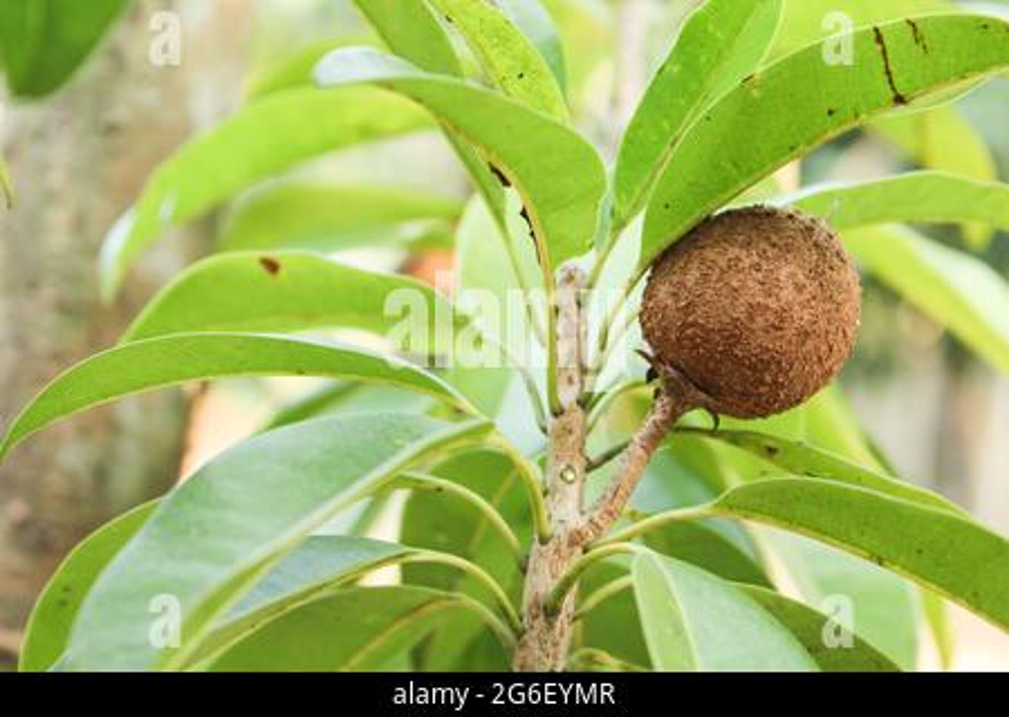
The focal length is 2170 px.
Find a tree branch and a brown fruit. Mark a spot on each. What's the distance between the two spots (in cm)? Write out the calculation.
Tree branch: pixel (642, 451), depth ≈ 54.3 cm
Brown fruit: pixel (754, 310), depth ≈ 52.3 cm
Offset in the image plane ≈ 4.3 cm
Depth offset = 54.3 - 52.3 = 2.0 cm
Distance = sqrt(offset in the image plane^2 + depth offset^2) = sqrt(4.3^2 + 2.0^2) = 4.7 cm
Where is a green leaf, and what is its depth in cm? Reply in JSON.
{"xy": [243, 529], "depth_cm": 46.9}
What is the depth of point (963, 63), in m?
0.505
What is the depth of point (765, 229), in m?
0.533
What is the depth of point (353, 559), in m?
0.535
